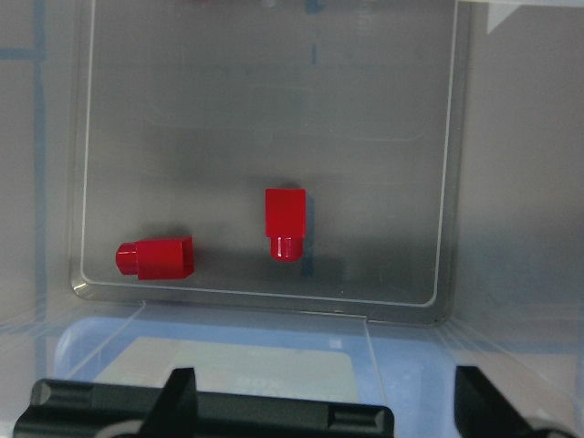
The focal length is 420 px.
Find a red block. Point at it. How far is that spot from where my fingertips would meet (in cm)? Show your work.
Where the fingertips would meet: at (327, 372), depth ~ 16.0 cm
Red block: at (152, 259), depth ~ 31.6 cm
Ahead = object depth - fingertip depth = 31.6 - 16.0 = 15.6 cm
Right of the fingertips ~ -11.9 cm
Down from the fingertips ~ -2.8 cm
Straight-line distance = sqrt(ahead**2 + right**2 + down**2) = sqrt(15.6**2 + (-11.9)**2 + (-2.8)**2) = 19.8 cm
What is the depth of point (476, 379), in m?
0.133
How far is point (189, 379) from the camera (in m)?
0.136
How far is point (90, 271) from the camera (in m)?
0.339
